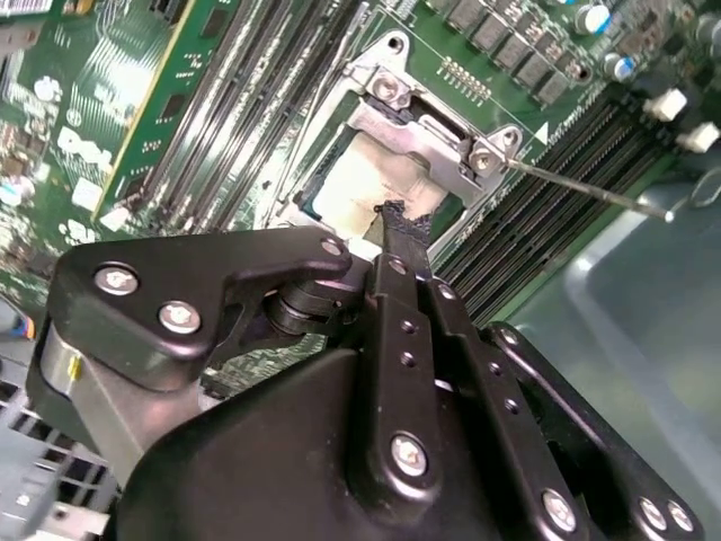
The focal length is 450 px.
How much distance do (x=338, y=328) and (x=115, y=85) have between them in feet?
0.401

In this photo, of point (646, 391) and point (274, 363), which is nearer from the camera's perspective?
point (646, 391)

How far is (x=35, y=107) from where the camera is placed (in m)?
0.161

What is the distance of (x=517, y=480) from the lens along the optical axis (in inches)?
2.63

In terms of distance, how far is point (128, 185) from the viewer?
0.156 m

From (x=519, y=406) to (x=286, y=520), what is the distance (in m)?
0.051

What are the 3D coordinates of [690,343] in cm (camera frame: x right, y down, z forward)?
(10.8, 2.5, 14.5)

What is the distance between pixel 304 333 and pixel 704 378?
12.3 cm

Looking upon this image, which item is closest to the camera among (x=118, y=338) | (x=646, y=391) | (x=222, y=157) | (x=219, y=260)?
(x=118, y=338)

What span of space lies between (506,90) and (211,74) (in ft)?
0.345

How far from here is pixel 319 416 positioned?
0.232 feet

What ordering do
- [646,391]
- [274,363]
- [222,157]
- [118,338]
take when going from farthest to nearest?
[274,363], [222,157], [646,391], [118,338]

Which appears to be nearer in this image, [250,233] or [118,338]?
[118,338]

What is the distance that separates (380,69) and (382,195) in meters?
0.046

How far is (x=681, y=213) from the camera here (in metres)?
0.172

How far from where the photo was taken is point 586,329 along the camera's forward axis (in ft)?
0.590

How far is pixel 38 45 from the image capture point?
150 millimetres

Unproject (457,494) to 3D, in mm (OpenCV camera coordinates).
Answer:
(15, 35, 69)

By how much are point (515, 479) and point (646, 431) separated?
0.102m

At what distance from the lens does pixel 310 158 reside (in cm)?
17.2

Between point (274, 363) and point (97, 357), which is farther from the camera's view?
point (274, 363)

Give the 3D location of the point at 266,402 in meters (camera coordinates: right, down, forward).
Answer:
(-0.014, 0.021, 0.068)

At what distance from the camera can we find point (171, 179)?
17.3 centimetres
